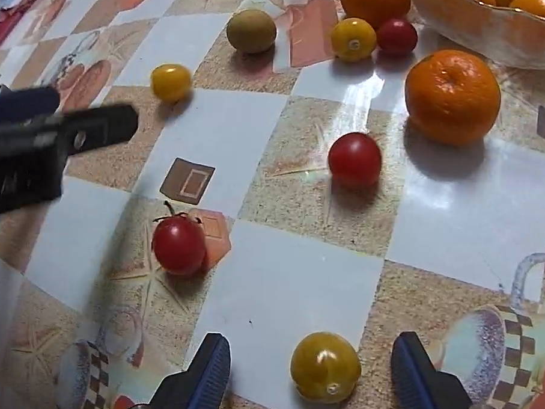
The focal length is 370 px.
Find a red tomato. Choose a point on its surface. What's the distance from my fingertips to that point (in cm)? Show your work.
Where the fingertips would meet: at (312, 350), depth ≈ 12.9 cm
Red tomato: at (353, 154), depth ≈ 13.1 cm
Forward = object depth - fingertip depth = 13.1 - 12.9 = 0.2 cm
Right of the fingertips ≈ 1.5 cm
Down from the fingertips ≈ -7.1 cm
Straight-line distance = sqrt(forward^2 + right^2 + down^2) = sqrt(0.2^2 + 1.5^2 + (-7.1)^2) = 7.3 cm
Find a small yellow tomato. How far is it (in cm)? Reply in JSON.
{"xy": [353, 37], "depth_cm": 14.8}
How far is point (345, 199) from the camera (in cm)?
14.5
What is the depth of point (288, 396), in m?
0.127
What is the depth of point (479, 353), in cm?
11.7
